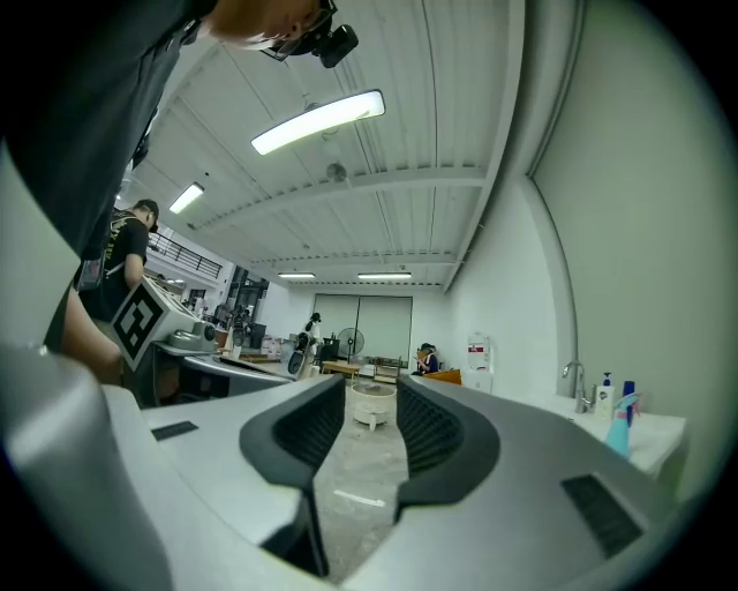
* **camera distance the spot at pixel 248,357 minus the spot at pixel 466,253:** 1.18 m
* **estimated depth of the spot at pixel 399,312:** 4.83 m
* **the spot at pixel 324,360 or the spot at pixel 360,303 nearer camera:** the spot at pixel 324,360
